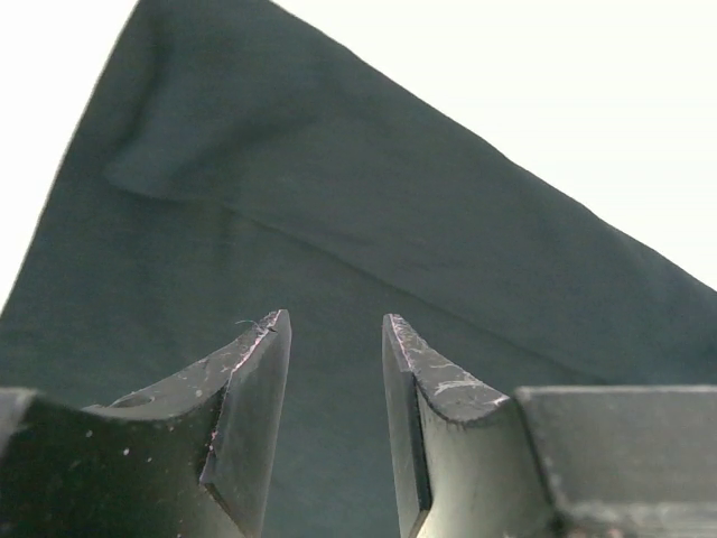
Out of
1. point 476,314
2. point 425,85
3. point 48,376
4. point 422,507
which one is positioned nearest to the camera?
point 422,507

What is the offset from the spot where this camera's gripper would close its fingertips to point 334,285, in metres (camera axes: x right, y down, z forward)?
(-0.005, -0.009, 0.129)

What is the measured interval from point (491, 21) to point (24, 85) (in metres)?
0.261

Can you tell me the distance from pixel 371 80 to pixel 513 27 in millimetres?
106

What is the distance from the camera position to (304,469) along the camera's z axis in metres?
0.300

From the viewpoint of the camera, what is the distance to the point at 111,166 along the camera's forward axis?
0.222 m

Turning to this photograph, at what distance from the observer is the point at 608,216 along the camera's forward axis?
1.138 ft

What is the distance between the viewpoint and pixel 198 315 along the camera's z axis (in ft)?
0.825

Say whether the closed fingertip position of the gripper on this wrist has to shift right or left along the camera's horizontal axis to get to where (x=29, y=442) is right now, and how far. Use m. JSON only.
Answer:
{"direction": "left", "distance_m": 0.021}

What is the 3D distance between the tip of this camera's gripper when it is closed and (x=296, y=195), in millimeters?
127

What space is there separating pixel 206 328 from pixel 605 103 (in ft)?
1.050

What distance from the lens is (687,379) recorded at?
429 mm

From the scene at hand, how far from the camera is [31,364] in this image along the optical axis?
0.747 feet

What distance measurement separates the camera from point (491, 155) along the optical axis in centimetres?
29.6

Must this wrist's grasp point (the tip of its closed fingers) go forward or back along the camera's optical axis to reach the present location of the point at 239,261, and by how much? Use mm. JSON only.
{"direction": "forward", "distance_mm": 104}

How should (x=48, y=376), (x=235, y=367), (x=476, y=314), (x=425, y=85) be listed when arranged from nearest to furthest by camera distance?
1. (x=235, y=367)
2. (x=48, y=376)
3. (x=425, y=85)
4. (x=476, y=314)

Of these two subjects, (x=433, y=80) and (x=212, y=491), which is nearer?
(x=212, y=491)

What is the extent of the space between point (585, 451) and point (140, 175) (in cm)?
20.5

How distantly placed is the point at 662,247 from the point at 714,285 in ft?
0.302

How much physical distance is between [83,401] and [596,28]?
1.329 feet

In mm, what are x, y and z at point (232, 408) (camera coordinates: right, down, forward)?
(-22, 25, 81)

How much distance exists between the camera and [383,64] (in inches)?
10.14

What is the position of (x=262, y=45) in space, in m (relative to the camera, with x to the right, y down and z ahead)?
(-0.043, -0.111, 0.213)

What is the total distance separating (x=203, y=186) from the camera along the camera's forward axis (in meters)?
0.227

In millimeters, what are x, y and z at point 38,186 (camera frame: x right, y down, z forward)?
(-153, -43, 214)

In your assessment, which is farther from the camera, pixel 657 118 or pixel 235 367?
pixel 657 118

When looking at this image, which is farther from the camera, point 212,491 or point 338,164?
point 338,164
